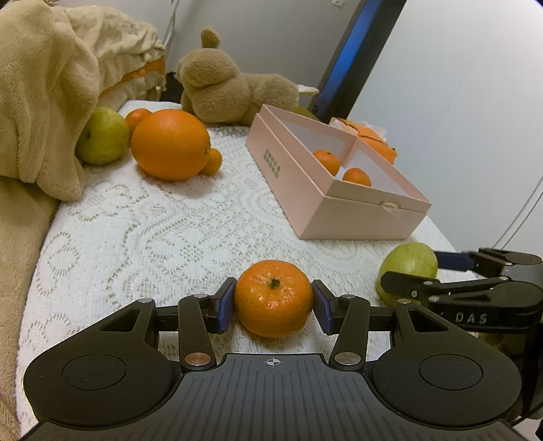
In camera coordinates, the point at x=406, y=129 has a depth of 76.4cm.
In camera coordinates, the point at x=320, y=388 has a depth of 5.0cm.
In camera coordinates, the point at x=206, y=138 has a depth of 21.6cm.
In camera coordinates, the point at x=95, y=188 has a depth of 18.5cm.
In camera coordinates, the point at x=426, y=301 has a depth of 14.6cm.
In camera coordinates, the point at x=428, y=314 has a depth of 7.8cm.
